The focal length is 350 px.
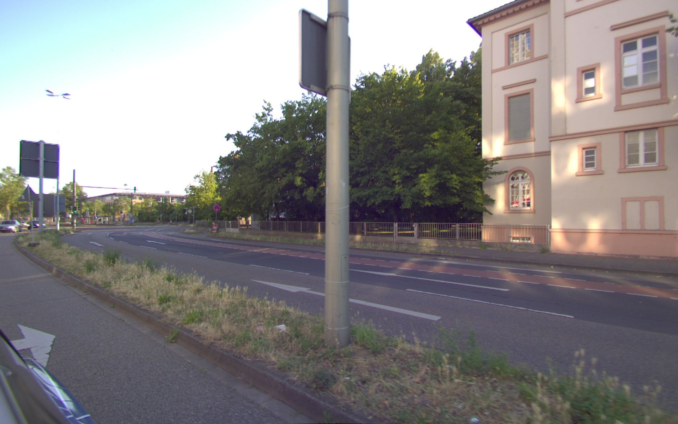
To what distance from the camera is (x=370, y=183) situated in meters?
21.4

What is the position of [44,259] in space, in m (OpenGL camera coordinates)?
(-9.73, -1.58, -11.85)

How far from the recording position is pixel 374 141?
757 inches

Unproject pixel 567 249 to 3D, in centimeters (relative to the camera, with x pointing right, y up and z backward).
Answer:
(953, -152, -1438)

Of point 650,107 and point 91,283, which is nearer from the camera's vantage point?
point 91,283

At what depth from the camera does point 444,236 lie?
103 ft

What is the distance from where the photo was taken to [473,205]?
1979 cm

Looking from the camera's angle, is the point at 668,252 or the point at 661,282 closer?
the point at 661,282

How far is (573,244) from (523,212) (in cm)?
491

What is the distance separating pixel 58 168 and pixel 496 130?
3277cm

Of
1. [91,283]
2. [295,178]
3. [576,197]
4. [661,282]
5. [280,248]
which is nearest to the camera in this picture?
[91,283]

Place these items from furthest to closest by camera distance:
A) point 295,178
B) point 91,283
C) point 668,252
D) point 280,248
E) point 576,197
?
point 295,178 > point 280,248 > point 576,197 > point 668,252 > point 91,283

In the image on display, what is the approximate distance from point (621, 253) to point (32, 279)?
18848 mm

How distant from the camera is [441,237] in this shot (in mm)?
29539

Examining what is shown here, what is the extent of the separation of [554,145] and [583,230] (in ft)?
19.2

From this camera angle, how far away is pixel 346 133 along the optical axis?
340 cm

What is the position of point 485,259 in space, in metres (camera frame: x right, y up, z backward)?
(5.90, -1.85, -13.68)

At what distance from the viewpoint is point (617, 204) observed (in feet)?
43.7

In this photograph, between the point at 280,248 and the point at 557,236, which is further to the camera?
the point at 280,248

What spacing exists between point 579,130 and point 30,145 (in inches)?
1420

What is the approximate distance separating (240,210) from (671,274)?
3206 cm

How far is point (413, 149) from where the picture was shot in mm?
20568

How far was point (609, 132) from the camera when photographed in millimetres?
13472
